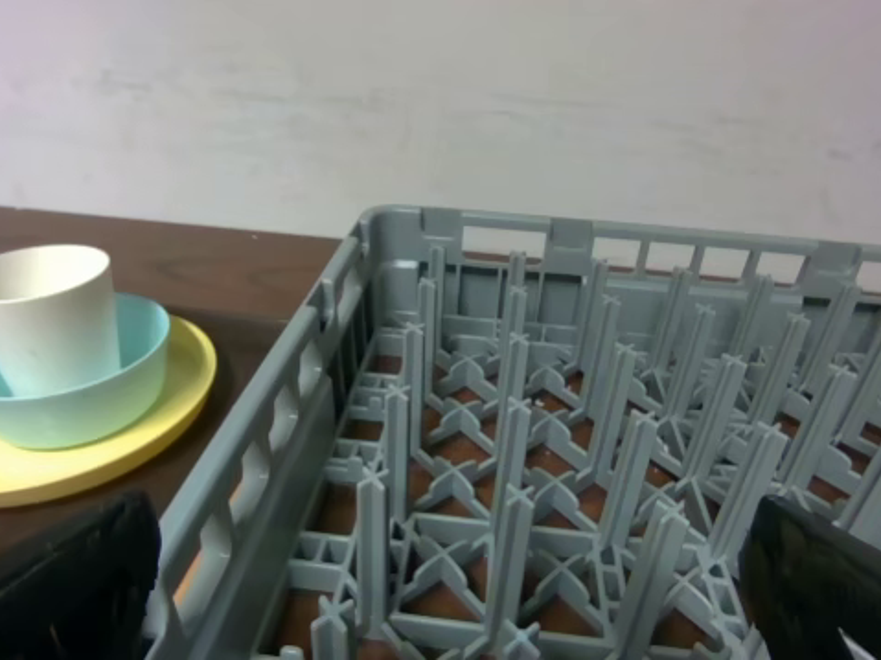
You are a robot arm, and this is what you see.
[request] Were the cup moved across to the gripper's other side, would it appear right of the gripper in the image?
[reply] Yes.
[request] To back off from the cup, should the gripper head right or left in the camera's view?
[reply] Right.
